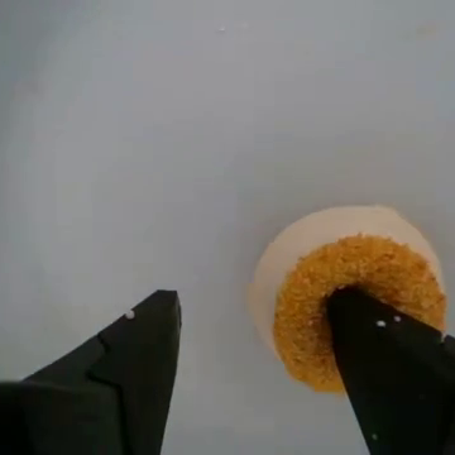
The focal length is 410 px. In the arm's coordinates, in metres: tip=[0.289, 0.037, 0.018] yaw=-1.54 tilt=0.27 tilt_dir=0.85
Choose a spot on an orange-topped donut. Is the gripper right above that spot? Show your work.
Orange-topped donut: at (303, 306)
Where the gripper would land: (257, 301)
Error right in the image: about 0.012 m
Error up in the image: about 0.003 m
Image right, in the arm's axes = (cos(yaw), sin(yaw)) = (cos(-1.54), sin(-1.54)) = (0.031, -1.000)
Image up, in the arm's axes = (-sin(yaw), cos(yaw)) = (1.000, 0.031)
Move = error right * image right + error up * image up = 0.012 * (0.031, -1.000) + 0.003 * (1.000, 0.031) = (0.003, -0.012) m
Goal = tip + move = (0.289, 0.037) + (0.003, -0.012) = (0.292, 0.025) m
Distance to move = sqrt(0.003^2 + (-0.012)^2) = 0.012 m
Lined up (within 0.02 m)? 0.012 < 0.02, so yes
